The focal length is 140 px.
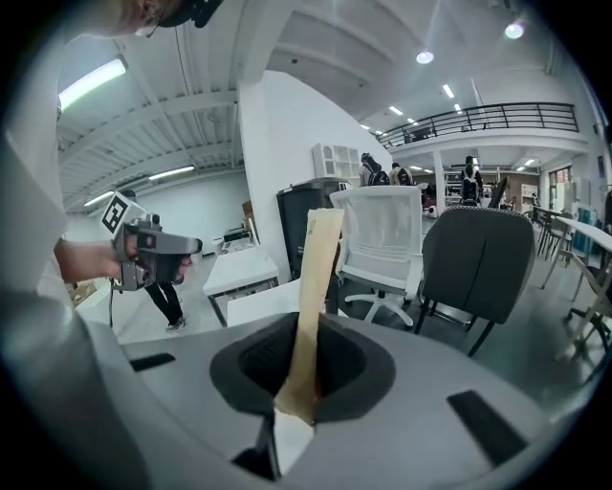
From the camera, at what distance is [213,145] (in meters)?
2.525

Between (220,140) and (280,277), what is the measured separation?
10.201ft

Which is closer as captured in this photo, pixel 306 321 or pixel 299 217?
pixel 306 321

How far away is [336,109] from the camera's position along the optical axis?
7.548ft

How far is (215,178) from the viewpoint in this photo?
11.977 feet

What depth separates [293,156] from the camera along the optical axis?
218.2 centimetres

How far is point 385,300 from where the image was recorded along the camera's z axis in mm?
908

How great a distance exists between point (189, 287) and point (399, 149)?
7022 millimetres

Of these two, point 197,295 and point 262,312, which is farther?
point 197,295

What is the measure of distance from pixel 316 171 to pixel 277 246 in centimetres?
166.0

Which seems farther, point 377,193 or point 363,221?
point 363,221

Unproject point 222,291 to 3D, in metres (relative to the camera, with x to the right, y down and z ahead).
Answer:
(-0.494, 0.290, 0.771)

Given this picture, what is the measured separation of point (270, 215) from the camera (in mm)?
1425

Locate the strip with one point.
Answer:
(317, 278)

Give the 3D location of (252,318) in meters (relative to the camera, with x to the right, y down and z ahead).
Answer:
(-0.208, 0.299, 0.518)

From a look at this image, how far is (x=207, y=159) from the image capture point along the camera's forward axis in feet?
9.989

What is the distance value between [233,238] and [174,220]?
297.5 cm

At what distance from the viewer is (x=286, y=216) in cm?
143.5
